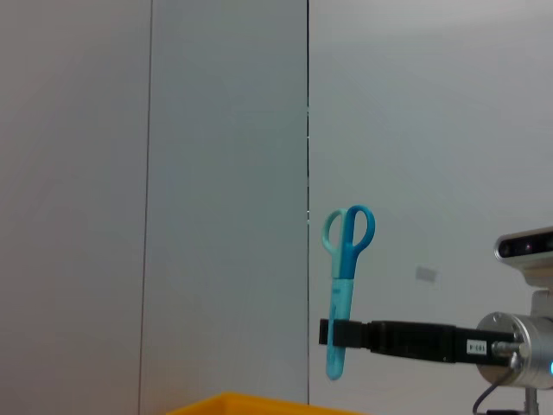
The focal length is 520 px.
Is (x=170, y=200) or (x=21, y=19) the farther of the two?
(x=170, y=200)

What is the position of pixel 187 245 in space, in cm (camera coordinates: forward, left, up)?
(62.5, 10.0, -4.2)

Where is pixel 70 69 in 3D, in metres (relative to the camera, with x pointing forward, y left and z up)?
(0.490, 0.185, 0.130)

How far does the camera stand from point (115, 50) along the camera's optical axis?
0.54m

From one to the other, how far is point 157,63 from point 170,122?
0.217 ft

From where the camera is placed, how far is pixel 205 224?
65.9cm

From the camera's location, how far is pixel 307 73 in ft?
3.08

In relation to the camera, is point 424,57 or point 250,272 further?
point 424,57

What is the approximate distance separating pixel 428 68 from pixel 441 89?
4.1cm

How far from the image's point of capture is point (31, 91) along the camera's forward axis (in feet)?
1.49

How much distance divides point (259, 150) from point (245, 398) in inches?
13.79

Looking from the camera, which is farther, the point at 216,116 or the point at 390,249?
the point at 390,249

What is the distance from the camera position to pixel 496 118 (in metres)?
0.80

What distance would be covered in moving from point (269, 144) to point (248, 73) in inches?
4.37

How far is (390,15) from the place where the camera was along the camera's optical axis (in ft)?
2.90

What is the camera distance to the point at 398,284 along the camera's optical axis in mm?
839

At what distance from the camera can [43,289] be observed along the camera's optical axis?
1.492 ft

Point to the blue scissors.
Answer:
[345,286]
